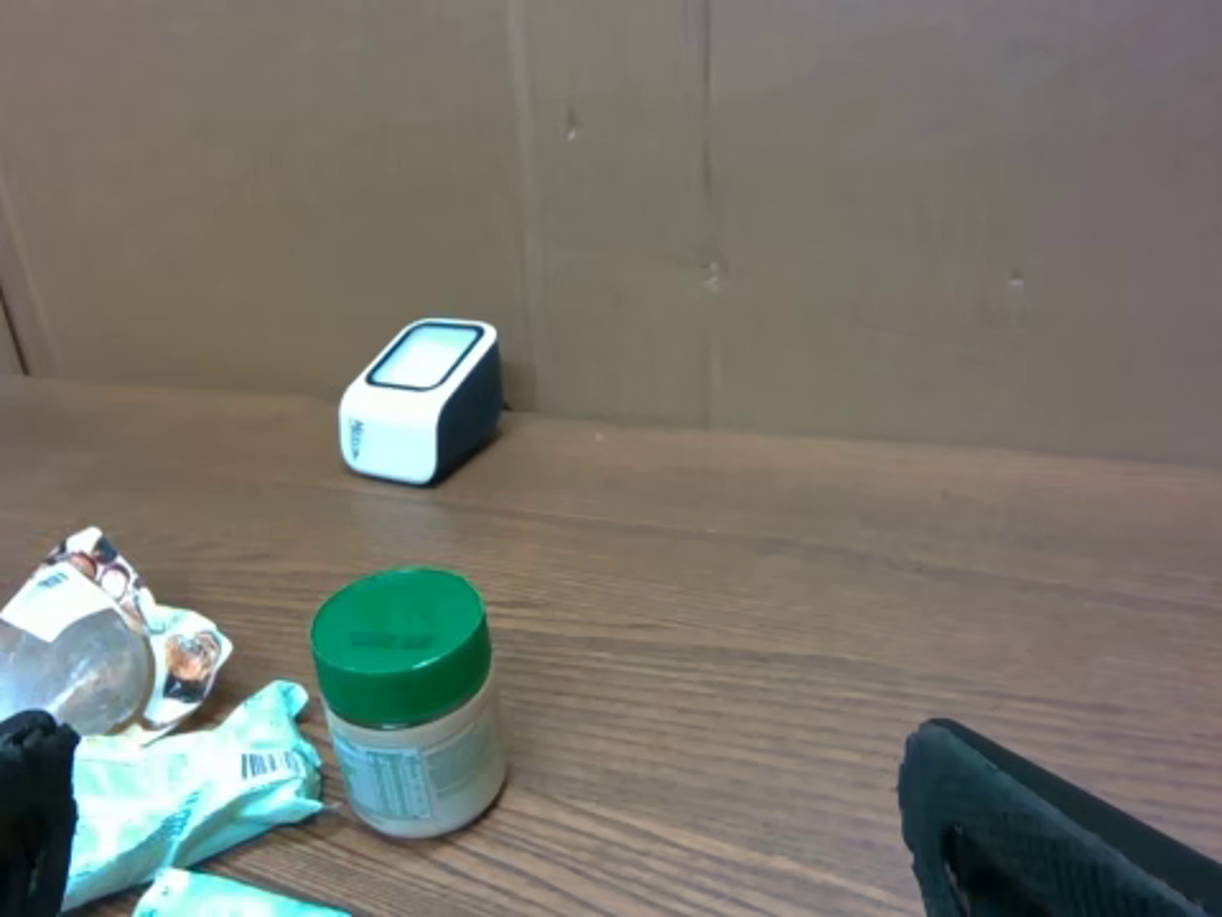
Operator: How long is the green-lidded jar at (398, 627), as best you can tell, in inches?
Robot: about 4.0 in
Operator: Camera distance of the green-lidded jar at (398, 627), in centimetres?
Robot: about 30.4 cm
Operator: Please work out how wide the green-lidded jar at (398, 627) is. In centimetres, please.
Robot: about 6.1 cm
